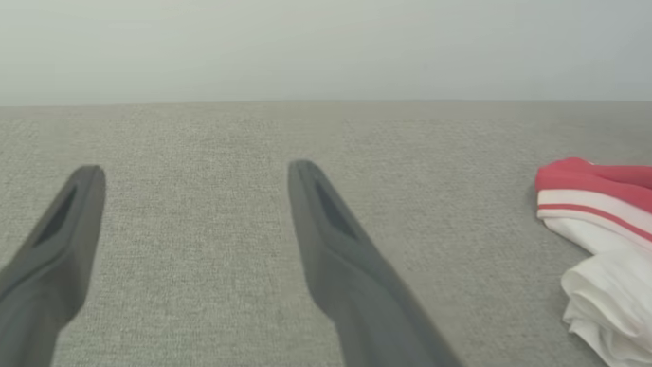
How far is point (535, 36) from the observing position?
2.164 feet

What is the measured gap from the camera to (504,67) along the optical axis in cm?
67.6

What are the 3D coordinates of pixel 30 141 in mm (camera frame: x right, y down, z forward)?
(-229, -31, 320)

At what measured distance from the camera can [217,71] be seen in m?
0.579

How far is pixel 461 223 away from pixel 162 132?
0.222m

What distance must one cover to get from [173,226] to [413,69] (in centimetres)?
46.9

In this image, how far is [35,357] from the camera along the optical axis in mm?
63

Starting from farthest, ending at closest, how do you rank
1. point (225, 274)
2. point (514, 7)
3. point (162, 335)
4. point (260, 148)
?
1. point (514, 7)
2. point (260, 148)
3. point (225, 274)
4. point (162, 335)

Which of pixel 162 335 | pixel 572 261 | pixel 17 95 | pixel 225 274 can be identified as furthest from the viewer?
pixel 17 95

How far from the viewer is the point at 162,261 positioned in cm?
23.7

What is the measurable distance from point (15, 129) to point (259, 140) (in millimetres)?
204

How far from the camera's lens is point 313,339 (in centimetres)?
21.7

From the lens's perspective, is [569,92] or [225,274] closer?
[225,274]

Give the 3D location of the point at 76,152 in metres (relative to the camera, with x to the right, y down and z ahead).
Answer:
(-0.184, -0.022, 0.312)

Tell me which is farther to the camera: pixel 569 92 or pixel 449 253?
pixel 569 92

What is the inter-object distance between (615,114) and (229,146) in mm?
358

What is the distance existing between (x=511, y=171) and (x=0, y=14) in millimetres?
559

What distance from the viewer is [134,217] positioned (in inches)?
10.25

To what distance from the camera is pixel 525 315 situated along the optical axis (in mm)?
250

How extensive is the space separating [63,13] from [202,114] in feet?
0.878

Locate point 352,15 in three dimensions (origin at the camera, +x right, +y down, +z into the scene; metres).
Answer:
(0.032, -0.209, 0.580)

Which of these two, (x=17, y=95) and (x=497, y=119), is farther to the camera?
(x=17, y=95)

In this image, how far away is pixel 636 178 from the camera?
0.309 meters
